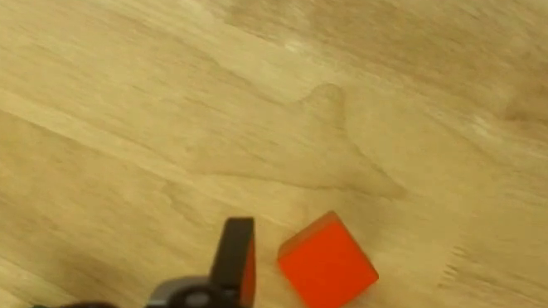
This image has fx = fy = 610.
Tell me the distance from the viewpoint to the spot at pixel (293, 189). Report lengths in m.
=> It's roughly 0.286 metres from the lens.
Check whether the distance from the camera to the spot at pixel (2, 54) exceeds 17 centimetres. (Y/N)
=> Y
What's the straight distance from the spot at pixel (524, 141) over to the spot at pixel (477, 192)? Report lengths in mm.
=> About 33 millimetres apart.
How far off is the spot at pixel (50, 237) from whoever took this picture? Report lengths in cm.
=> 29.0 centimetres or so.
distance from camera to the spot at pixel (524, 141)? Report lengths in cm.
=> The depth is 28.2 centimetres.
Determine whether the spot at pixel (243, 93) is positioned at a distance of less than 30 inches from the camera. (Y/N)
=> Y
